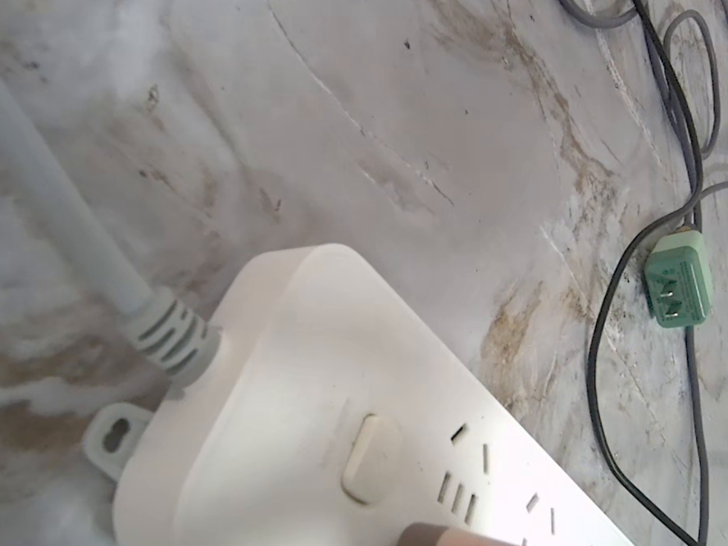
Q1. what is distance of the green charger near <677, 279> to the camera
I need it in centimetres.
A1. Approx. 30.6 centimetres

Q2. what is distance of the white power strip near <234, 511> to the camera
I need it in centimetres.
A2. Approx. 9.4 centimetres

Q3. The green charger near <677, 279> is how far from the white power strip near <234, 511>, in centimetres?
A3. Approx. 28.6 centimetres

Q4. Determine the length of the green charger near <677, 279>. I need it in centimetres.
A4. Approx. 5.0 centimetres

